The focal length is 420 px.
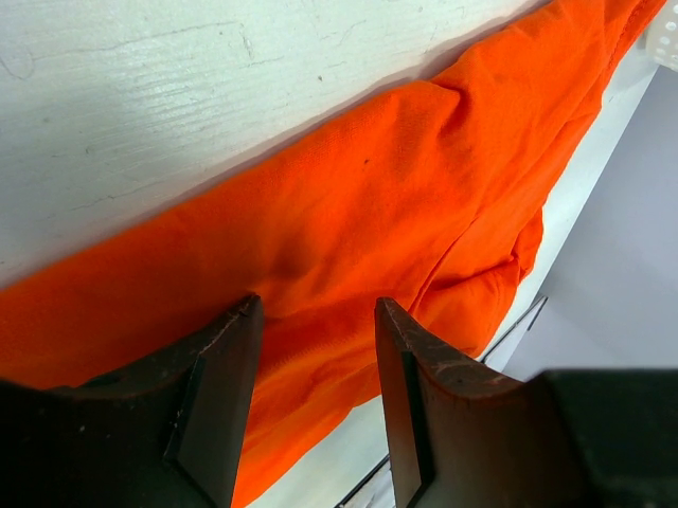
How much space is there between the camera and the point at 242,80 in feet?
0.33

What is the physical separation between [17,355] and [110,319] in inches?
0.80

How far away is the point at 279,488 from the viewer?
28.3 centimetres

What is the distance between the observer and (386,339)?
0.371 ft

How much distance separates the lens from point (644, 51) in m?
0.35

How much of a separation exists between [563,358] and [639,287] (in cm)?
21.0

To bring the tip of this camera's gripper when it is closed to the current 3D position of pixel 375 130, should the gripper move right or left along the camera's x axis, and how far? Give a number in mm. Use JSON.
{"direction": "right", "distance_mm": 20}

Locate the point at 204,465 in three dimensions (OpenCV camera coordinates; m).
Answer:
(-0.027, 0.044, 0.088)

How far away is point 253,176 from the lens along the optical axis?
11.7cm

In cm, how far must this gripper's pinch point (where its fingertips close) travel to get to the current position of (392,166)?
5.8

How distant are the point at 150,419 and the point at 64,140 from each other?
0.06 meters

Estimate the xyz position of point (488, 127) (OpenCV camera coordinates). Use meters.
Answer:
(0.064, -0.053, 0.168)

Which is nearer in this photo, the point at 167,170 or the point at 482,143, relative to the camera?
the point at 167,170

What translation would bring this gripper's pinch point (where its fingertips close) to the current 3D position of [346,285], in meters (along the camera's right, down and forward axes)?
(0.012, -0.006, 0.016)

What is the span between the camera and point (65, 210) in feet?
0.29

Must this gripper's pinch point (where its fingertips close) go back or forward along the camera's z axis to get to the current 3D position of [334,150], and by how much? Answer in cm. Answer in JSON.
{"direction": "back", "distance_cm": 2.0}

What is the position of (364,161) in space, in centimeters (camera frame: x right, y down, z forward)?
(1.2, -3.3, 14.3)

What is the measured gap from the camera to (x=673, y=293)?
22.07 inches

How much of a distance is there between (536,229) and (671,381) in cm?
31.4

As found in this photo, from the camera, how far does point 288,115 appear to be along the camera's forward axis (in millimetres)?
118

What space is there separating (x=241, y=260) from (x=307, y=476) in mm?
252

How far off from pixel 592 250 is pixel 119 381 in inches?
27.00

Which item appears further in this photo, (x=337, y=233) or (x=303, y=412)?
(x=303, y=412)

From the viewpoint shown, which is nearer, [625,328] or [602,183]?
[602,183]

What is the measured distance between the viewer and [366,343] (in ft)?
0.62

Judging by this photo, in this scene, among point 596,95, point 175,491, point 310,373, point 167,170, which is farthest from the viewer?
point 596,95

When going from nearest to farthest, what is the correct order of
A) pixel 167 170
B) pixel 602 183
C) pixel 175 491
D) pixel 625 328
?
1. pixel 175 491
2. pixel 167 170
3. pixel 602 183
4. pixel 625 328
